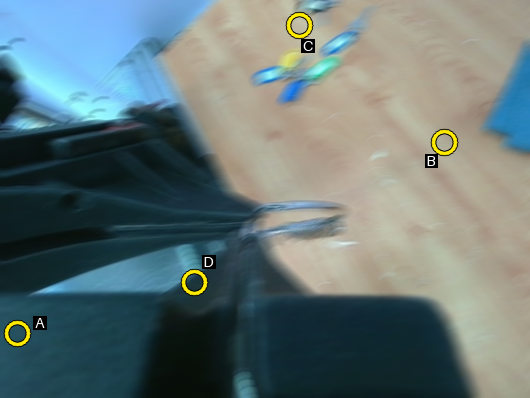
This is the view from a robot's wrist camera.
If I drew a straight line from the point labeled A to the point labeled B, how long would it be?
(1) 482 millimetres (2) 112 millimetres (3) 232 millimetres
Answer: (1)
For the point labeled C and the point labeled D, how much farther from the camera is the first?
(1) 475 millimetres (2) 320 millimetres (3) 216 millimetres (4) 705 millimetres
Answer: (1)
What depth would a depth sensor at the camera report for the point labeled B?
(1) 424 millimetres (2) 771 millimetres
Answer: (1)
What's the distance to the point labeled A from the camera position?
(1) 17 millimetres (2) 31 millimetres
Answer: (2)
